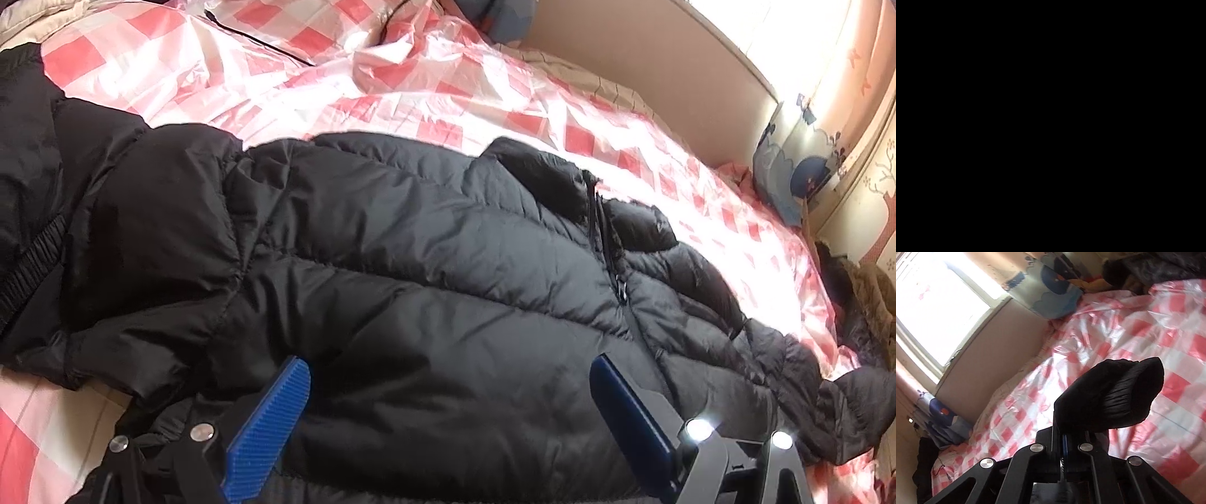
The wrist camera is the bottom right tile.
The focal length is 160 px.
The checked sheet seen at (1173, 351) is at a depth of 255 mm.
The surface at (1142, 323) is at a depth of 362 mm.
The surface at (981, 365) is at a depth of 948 mm.
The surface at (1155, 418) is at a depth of 228 mm.
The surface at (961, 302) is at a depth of 909 mm.
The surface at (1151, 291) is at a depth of 359 mm.
